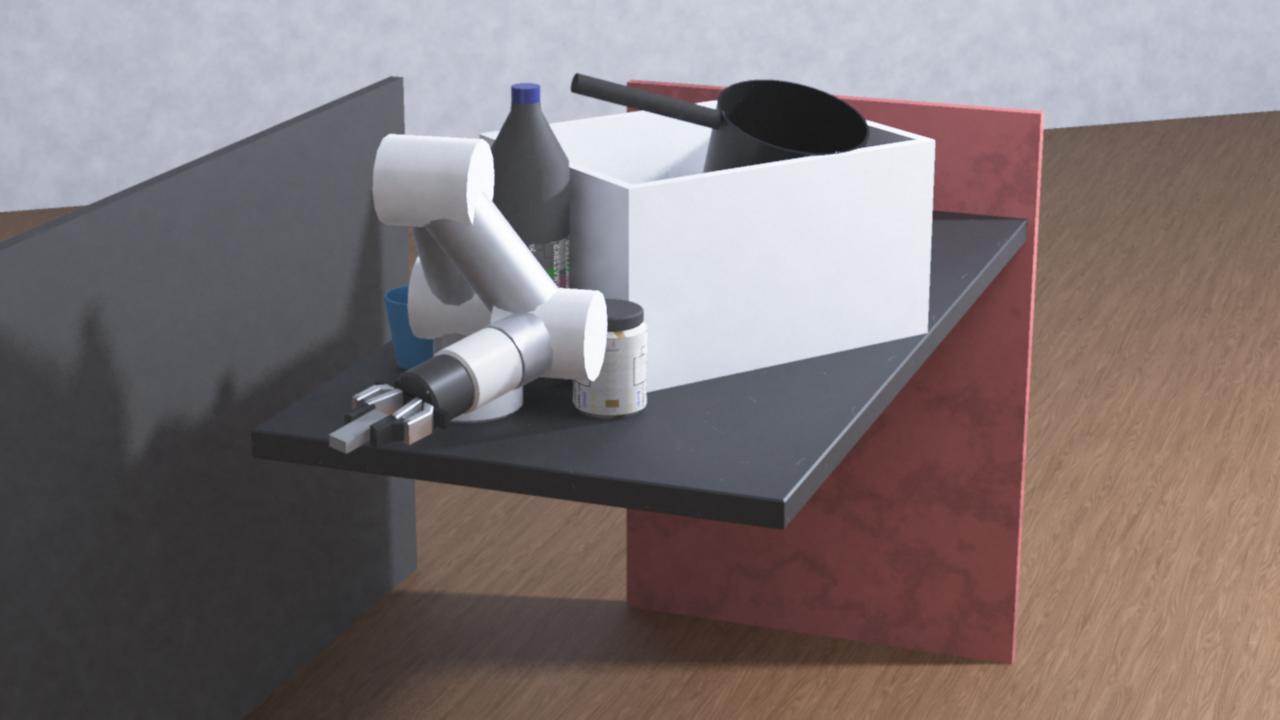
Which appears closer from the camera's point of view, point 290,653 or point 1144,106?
point 290,653

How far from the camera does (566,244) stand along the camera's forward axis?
2547 mm

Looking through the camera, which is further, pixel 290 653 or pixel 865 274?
pixel 290 653

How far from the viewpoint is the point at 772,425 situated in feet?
8.06

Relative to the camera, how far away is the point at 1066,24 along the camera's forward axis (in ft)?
21.65

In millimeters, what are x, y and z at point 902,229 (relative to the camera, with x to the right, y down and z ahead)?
(287, -143, 2694)

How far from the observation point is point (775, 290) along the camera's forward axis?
261.6 centimetres

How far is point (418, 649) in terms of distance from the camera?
3.47 metres

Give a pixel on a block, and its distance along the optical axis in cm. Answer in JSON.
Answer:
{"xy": [355, 432], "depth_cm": 218.2}

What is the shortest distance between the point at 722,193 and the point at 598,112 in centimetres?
371.6

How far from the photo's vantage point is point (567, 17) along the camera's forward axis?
6.12 m

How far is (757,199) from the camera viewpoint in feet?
8.43

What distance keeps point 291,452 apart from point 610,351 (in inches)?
13.03

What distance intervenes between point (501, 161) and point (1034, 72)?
4316 millimetres

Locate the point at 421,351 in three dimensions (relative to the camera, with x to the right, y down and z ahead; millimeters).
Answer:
(-232, -9, 2612)

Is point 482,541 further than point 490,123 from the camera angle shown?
No

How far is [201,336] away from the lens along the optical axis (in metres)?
3.05

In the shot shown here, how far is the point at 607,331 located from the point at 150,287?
2.393ft
